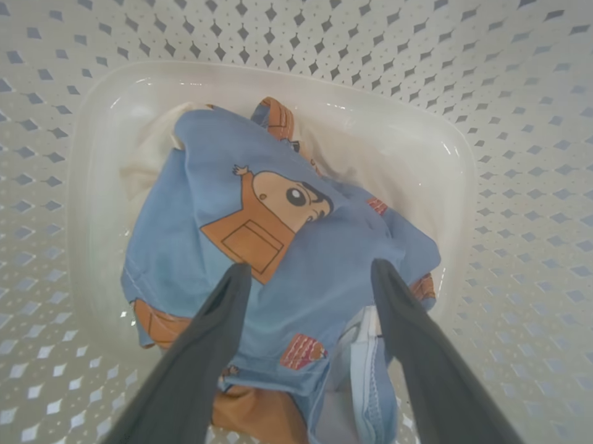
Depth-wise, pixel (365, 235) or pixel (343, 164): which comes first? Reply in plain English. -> Pixel (365, 235) is closer.
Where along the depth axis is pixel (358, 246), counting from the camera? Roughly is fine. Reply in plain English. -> Approximately 4 inches.
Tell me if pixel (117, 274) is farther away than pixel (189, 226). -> yes
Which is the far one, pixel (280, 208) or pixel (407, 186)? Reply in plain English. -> Pixel (407, 186) is the farther one.
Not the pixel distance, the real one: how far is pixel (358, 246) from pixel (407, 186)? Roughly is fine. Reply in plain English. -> Just about 4 inches.
